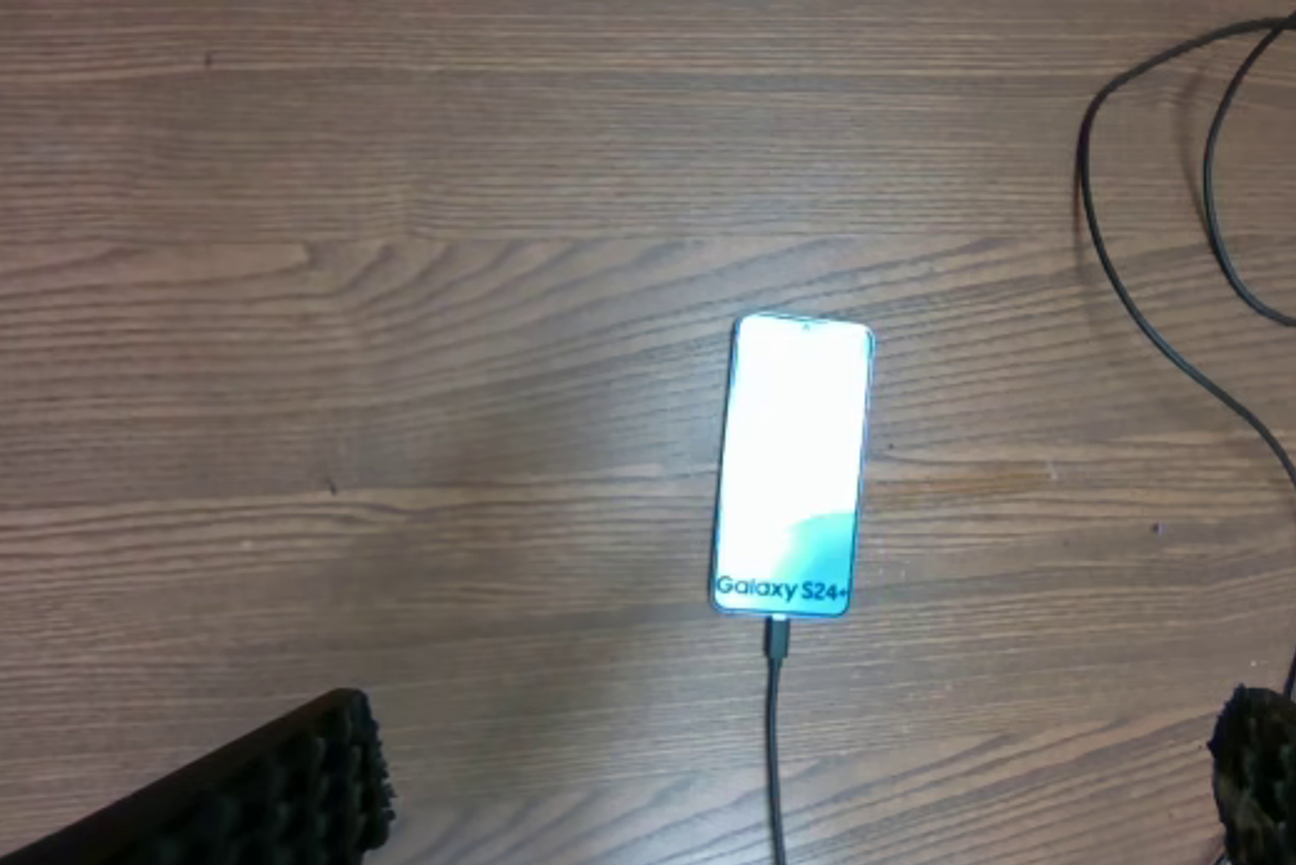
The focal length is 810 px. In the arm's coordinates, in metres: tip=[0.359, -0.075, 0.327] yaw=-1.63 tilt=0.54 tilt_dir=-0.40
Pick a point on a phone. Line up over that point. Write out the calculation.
Phone: pixel (801, 357)
Where the gripper would land: (639, 546)
Error right in the image ≈ 0.083 m
Error up in the image ≈ 0.101 m
Image right, in the arm's axes = (cos(yaw), sin(yaw)) = (cos(-1.63), sin(-1.63)) = (-0.059, -0.998)
Image up, in the arm's axes = (-sin(yaw), cos(yaw)) = (0.998, -0.059)
Move = error right × image right + error up × image up = 0.083 × (-0.059, -0.998) + 0.101 × (0.998, -0.059) = (0.096, -0.089) m
Target = tip + move = (0.359, -0.075) + (0.096, -0.089) = (0.455, -0.164) m
Length of the move = √(0.096² + (-0.089)²) = 0.131 m
Lined up before moving (within 0.02 m)? 0.131 ≥ 0.02, so no
